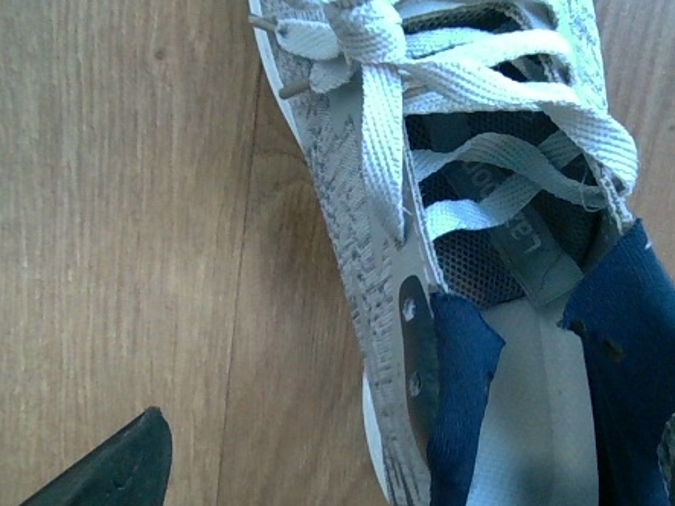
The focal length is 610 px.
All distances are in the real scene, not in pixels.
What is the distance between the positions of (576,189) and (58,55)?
175 mm

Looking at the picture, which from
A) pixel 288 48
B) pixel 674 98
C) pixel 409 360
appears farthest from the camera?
pixel 674 98

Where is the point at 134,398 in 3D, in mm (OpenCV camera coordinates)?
(-77, 56, 230)

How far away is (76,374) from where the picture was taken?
230 millimetres

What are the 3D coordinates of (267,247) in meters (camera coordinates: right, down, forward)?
(-0.025, -0.002, 0.220)

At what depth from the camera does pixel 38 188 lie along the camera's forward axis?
8.69 inches

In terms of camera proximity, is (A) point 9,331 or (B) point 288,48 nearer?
(B) point 288,48

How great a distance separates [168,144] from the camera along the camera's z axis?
21.7 cm

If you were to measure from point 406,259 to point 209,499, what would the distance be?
164mm

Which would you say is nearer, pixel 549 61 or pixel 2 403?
pixel 549 61

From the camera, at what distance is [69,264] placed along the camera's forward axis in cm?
22.4

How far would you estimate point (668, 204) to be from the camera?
214mm

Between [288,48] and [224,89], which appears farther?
[224,89]

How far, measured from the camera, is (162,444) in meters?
0.096

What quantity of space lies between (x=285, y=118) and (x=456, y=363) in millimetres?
128

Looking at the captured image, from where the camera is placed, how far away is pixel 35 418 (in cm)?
23.3

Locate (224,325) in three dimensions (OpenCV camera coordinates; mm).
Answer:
(-42, 27, 225)

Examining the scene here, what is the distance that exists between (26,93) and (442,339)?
180 mm

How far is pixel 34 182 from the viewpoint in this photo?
0.220 m

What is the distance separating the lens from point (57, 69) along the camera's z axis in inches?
8.47

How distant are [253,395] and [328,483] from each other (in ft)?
0.152

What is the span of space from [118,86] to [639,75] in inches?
7.02

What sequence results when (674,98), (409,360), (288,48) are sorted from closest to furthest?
(409,360) < (288,48) < (674,98)
